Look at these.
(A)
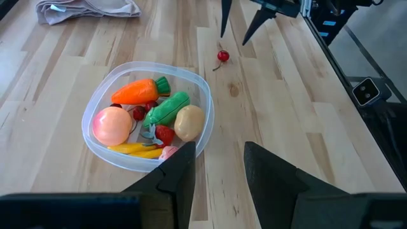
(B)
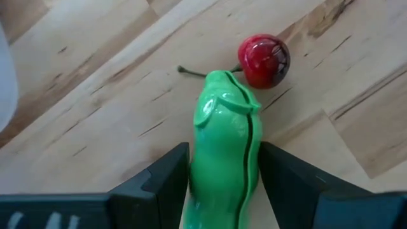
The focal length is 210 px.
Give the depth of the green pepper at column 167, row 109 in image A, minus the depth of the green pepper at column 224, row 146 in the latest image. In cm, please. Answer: 23.2 cm
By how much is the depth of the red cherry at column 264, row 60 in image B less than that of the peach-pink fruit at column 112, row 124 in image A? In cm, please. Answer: 18.9 cm
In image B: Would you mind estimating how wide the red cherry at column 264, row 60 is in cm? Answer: 2.2 cm
